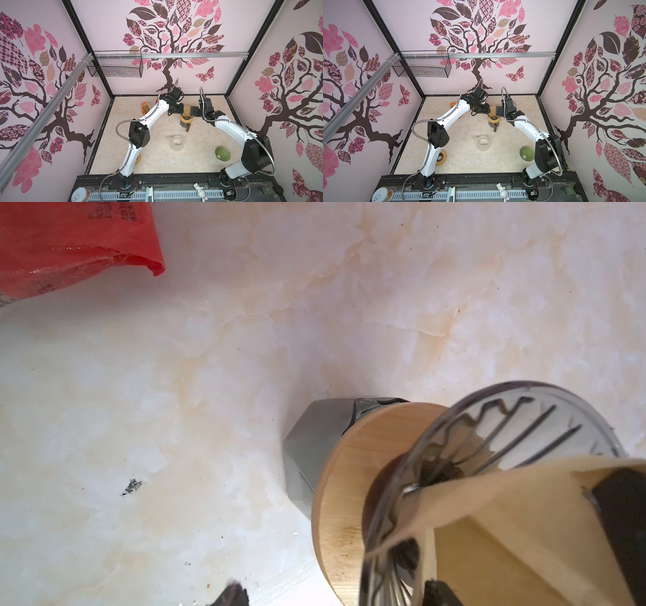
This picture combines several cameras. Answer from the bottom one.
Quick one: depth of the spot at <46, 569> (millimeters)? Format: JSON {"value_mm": 202}
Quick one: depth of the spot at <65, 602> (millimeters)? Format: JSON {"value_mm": 204}
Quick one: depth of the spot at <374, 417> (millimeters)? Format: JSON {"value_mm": 149}
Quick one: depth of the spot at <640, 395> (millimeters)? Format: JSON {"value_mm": 357}
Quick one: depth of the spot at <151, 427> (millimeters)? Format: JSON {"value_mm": 218}
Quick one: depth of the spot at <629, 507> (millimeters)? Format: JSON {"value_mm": 88}
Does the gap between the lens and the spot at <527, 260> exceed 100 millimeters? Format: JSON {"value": true}
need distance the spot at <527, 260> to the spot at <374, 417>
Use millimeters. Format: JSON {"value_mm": 264}
